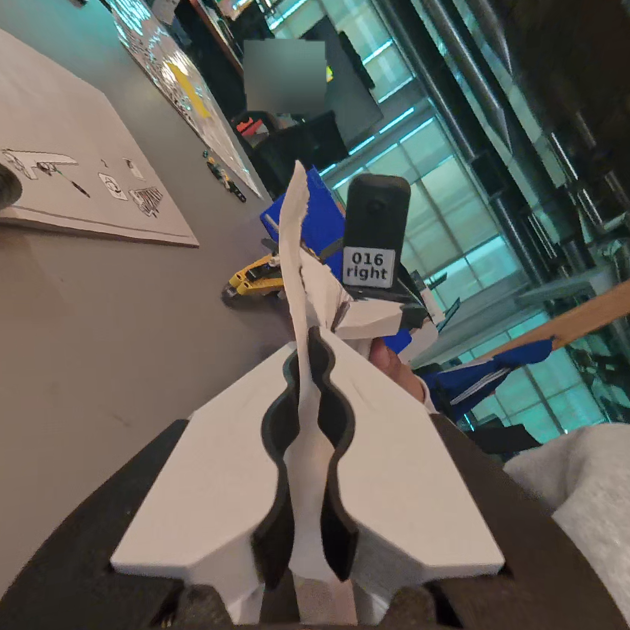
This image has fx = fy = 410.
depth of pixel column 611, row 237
4238 millimeters.
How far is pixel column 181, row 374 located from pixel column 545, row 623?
188 millimeters.
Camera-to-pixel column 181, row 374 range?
209 millimeters.
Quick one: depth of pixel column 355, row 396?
100 millimeters.
